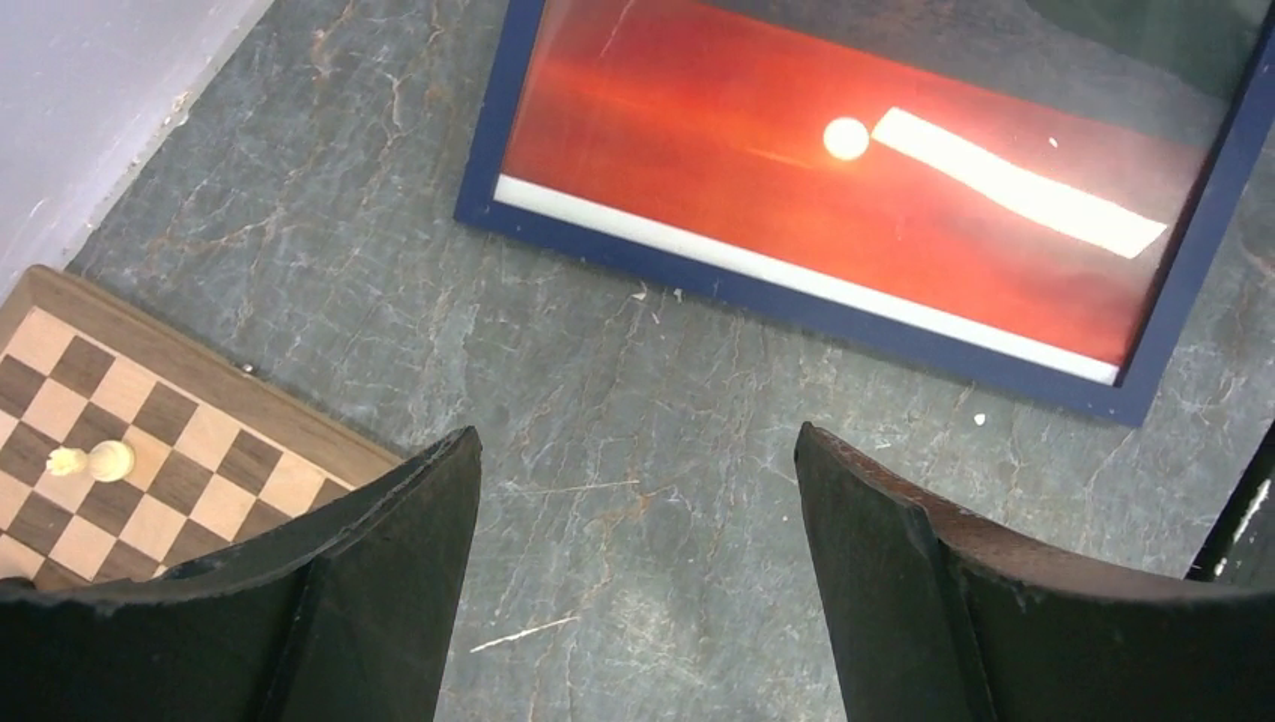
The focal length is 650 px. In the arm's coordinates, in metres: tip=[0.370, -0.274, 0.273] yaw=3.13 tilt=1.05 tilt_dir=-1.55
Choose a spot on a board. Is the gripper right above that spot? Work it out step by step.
Board: pixel (245, 459)
Going straight down, the gripper lands at: (668, 462)
Gap right in the image ≈ -0.251 m
Gap up in the image ≈ 0.003 m
Image right, in the arm's axes = (cos(yaw), sin(yaw)) = (cos(3.13), sin(3.13)) = (-1.000, 0.012)
Image up, in the arm's axes = (-sin(yaw), cos(yaw)) = (-0.012, -1.000)
Move = gap right × image right + gap up × image up = -0.251 × (-1.000, 0.012) + 0.003 × (-0.012, -1.000) = (0.251, -0.006) m
New position = tip + move = (0.370, -0.274) + (0.251, -0.006) = (0.621, -0.280) m
Length of the move = √(0.251² + (-0.006)²) = 0.251 m
Lined up (within 0.02 m)? 0.251 ≥ 0.02, so no
